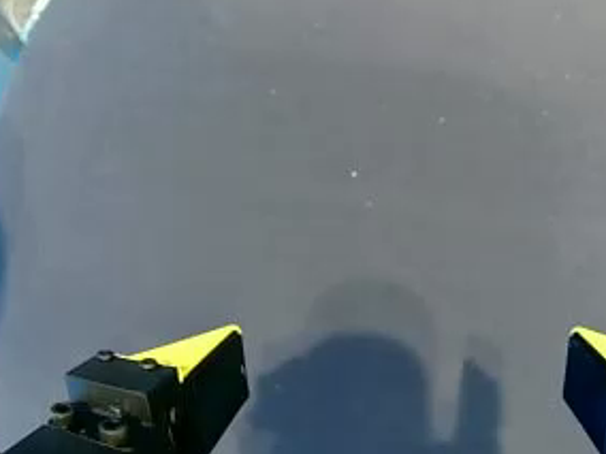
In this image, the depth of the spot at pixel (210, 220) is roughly 261 mm.
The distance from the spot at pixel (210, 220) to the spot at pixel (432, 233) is 127 mm.
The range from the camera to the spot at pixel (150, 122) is 283 mm.
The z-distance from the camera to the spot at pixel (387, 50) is 267 mm.
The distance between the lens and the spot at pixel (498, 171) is 238 mm.
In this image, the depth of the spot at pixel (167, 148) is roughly 276 mm.
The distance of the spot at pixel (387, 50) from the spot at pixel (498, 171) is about 106 mm.
